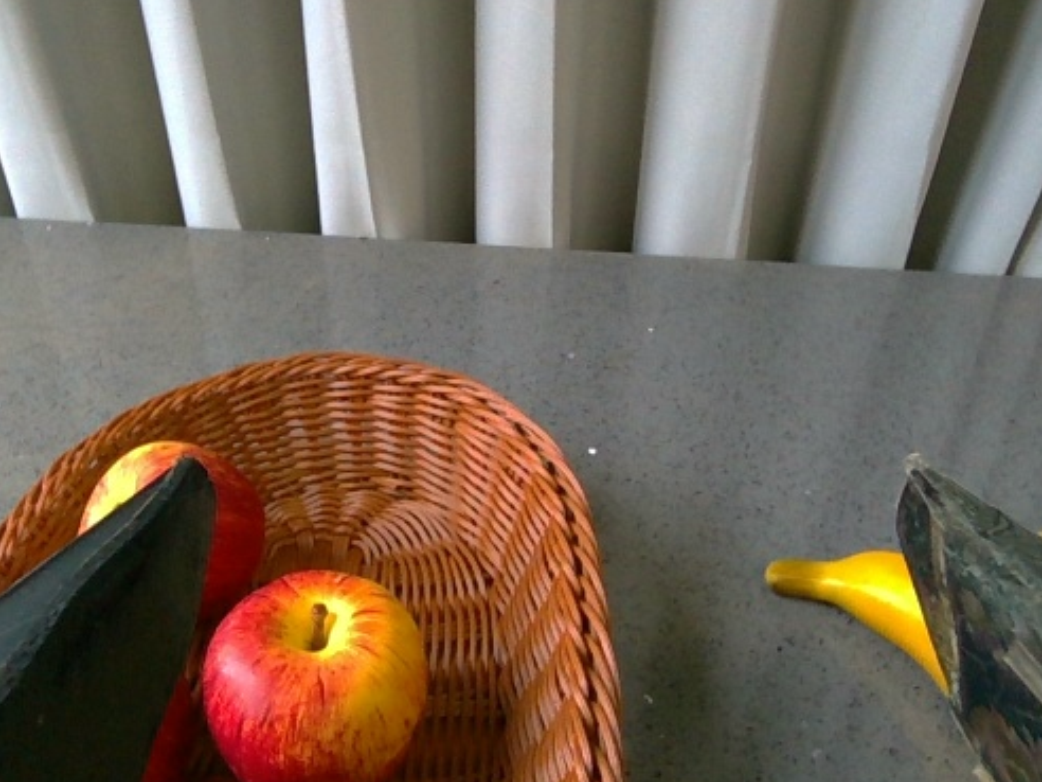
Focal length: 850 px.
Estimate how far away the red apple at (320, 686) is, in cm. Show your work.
Real span ≈ 7.2 cm
Edges: (206, 652), (421, 716)
Span in the image = √((421 - 206)² + (716 - 652)²) = 224 px
Depth = focal length · real span / span in the image = 850 · 7.2 / 224 = 27.3 cm
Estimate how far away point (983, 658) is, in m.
0.083
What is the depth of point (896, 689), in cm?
34.8
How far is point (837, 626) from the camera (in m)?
0.375
